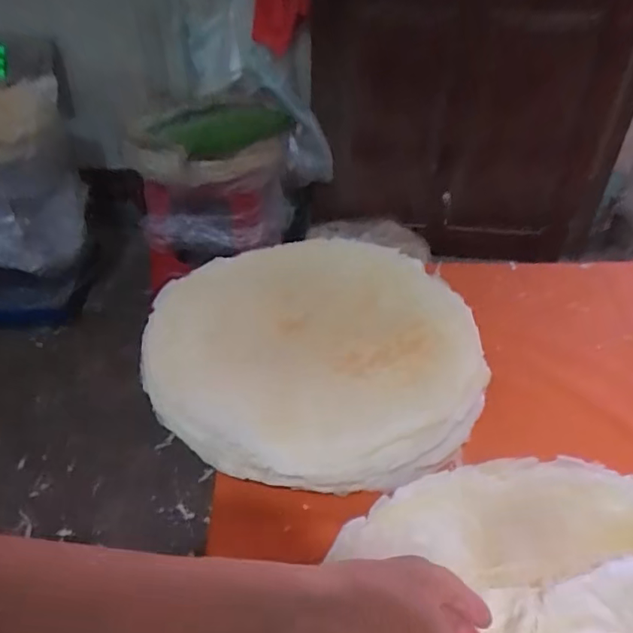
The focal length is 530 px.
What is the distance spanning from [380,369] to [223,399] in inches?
6.82

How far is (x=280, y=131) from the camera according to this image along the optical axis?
132.3 centimetres

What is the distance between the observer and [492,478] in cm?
47.9

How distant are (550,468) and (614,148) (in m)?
1.510

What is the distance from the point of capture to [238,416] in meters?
0.528

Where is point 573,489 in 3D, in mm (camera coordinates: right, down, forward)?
(218, 146, 447)

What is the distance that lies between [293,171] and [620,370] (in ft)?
3.667

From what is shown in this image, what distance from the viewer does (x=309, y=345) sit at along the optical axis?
61.4cm

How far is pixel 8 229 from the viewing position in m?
1.192

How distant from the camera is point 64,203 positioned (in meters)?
1.326

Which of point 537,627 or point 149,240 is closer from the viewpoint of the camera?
point 537,627

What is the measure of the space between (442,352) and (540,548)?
226mm

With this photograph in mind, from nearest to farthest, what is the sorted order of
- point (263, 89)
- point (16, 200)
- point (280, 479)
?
point (280, 479) → point (16, 200) → point (263, 89)

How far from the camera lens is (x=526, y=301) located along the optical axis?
0.734 m

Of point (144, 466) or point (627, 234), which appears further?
point (627, 234)

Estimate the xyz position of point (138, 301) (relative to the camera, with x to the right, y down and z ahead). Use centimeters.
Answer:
(-53.2, -4.4, 157.8)

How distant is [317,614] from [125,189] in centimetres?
140.5

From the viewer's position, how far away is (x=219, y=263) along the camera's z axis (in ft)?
2.302

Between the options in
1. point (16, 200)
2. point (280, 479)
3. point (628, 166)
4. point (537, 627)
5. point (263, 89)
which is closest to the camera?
point (537, 627)

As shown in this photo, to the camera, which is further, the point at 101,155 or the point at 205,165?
the point at 101,155

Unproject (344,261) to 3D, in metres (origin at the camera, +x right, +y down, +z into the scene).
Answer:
(0.037, -0.072, 0.690)

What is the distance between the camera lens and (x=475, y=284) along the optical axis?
0.784m

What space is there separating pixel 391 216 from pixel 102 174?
886mm
